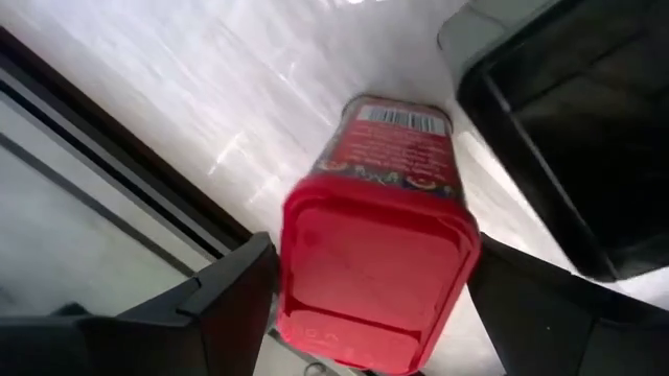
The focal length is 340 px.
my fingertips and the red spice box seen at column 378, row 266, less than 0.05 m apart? Yes.
